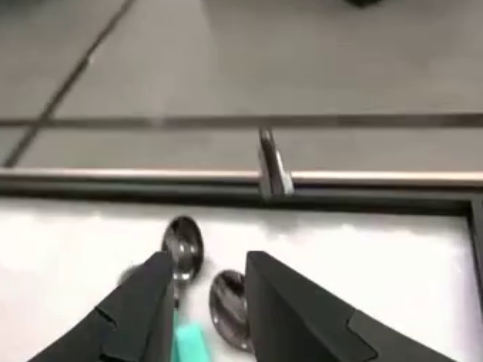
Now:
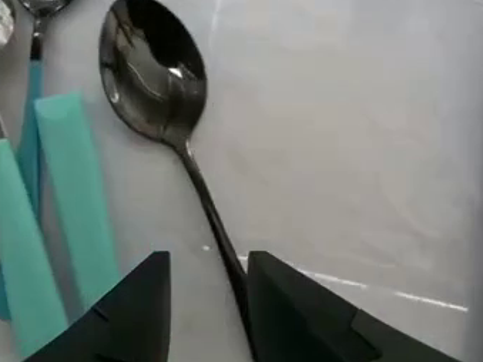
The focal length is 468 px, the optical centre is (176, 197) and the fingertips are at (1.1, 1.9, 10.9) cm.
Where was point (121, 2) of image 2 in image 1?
[219, 274]
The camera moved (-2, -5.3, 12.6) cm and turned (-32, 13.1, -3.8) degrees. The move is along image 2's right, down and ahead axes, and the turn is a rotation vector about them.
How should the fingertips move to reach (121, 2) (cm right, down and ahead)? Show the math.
Same point in image 1: (219, 274)
Lens distortion: small
Without the rotation = (219, 274) rotated by (32, -13.1, 3.8) degrees = (112, -1)
Parallax in x = 112 - 121 = -9 px, too small to triangulate
Estimated depth ≈ 17.9 cm
Right of the camera = (x - centre x) * depth / focal length = (121 - 176) * 17.9 / 468 = -2.1 cm
Down from the camera = (y - centre y) * depth / focal length = (2 - 197) * 17.9 / 468 = -7.5 cm
From the fingertips = (right, down, depth) - fingertips = (-2.1, -7.5, 17.9) - (1.1, 1.9, 10.9) = (-3.2, -9.4, 7.0) cm
Would closing now pinch that exact spot? no
